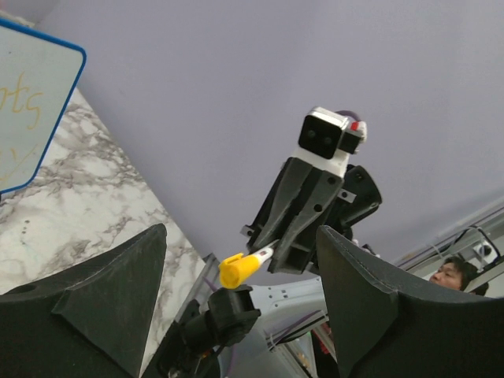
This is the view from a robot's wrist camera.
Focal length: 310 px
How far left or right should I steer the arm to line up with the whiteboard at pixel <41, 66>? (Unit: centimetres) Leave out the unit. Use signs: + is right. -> -22.6
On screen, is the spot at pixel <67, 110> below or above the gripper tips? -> above
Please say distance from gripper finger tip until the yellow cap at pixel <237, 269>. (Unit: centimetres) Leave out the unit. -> 2.0
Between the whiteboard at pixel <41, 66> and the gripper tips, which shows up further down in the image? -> the gripper tips
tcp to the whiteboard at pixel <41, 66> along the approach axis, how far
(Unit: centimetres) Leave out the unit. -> 23.9
